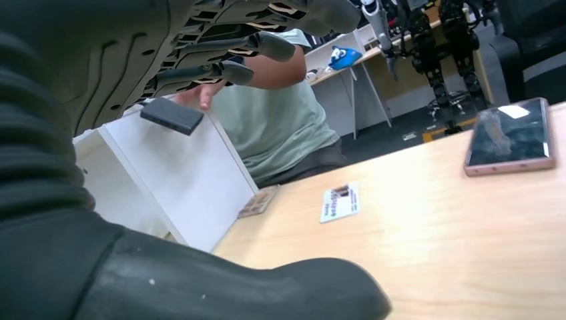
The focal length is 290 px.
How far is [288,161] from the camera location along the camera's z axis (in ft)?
2.789

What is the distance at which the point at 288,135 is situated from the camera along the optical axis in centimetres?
86.1

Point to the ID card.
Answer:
(339, 202)

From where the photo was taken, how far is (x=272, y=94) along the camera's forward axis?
2.714ft
